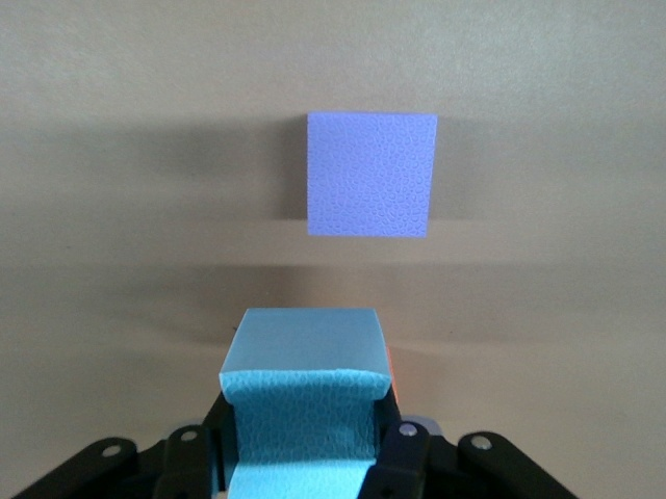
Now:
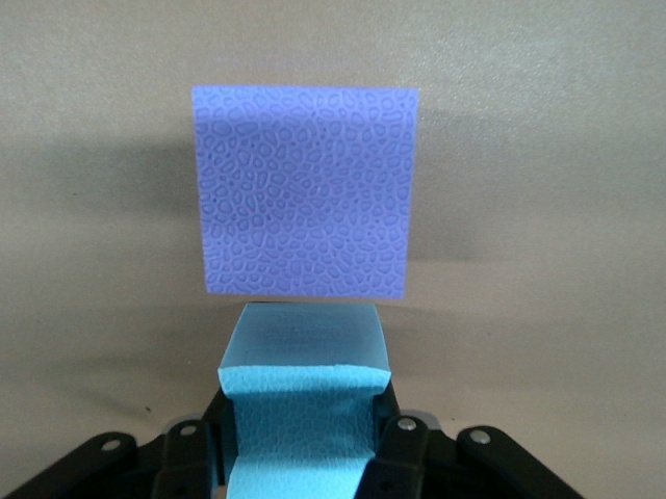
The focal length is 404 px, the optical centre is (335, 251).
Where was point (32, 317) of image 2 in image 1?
[157, 261]
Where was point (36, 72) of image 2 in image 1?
[173, 90]
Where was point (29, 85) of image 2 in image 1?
[167, 99]
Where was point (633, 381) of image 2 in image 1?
[576, 302]
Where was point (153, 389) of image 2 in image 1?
[241, 312]
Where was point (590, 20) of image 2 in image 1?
[548, 57]
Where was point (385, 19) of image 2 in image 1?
[412, 55]
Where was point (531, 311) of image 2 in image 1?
[507, 253]
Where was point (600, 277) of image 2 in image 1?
[555, 229]
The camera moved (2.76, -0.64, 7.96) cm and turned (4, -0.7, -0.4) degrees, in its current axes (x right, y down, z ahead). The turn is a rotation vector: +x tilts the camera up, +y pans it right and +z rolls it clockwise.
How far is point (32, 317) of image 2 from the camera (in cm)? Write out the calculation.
Same point in image 1: (157, 261)
Lens distortion: small
Without the rotation = (157, 261) rotated by (-4, 0.7, 0.4) degrees = (162, 288)
Shift in x = 162 − 32 = 130 px
Pixels from centre = 162 − 335 = -173 px
Depth = (focal length × move right − pixels from centre × move ahead) / shift = (404 × 2.76 − (-173) × 7.96) / 130 = (1115.04 − (-1377.08)) / 130 = 2492.12 / 130 = 19.2 cm
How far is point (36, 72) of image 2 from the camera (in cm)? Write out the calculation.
Same point in image 1: (173, 90)
Lens distortion: small
Without the rotation = (173, 90) rotated by (-4, 0.7, 0.4) degrees = (184, 121)
Shift in x = 184 − 36 = 148 px
Pixels from centre = 184 − 335 = -151 px
Depth = (focal length × move right − pixels from centre × move ahead) / shift = (404 × 2.76 − (-151) × 7.96) / 148 = (1115.04 − (-1201.96)) / 148 = 2317 / 148 = 15.7 cm
